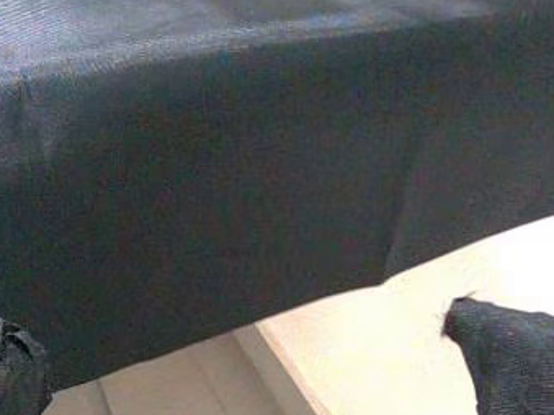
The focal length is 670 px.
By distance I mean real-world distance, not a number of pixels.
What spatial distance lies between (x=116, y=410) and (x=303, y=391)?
0.804 ft

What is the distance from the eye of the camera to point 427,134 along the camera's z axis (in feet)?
0.844

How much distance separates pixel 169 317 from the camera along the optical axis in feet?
0.783

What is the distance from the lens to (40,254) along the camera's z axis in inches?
7.40

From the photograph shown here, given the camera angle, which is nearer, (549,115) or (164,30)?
(164,30)

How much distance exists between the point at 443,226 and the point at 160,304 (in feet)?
0.449

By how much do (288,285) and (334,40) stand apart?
0.100 meters

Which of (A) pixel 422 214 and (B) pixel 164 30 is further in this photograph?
(A) pixel 422 214

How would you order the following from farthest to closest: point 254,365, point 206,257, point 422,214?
1. point 254,365
2. point 422,214
3. point 206,257

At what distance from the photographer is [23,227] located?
181mm

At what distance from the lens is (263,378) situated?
918 millimetres

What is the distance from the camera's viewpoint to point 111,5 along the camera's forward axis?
198mm

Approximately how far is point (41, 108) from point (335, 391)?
0.710 m

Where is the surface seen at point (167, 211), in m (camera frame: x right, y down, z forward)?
(-0.035, 0.001, 0.208)

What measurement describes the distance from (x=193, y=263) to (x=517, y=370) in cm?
15.1

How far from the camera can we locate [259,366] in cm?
91.6

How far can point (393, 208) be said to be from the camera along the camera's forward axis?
10.78 inches

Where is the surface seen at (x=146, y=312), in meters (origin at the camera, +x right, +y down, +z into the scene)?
(-0.046, 0.037, 0.229)

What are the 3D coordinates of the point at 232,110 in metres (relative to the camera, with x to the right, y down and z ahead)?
(-0.014, -0.029, 0.202)

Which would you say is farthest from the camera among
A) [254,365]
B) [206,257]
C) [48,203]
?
[254,365]

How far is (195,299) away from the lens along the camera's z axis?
0.790 feet

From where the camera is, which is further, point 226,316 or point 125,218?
point 226,316

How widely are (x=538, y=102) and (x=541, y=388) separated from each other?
0.221 meters
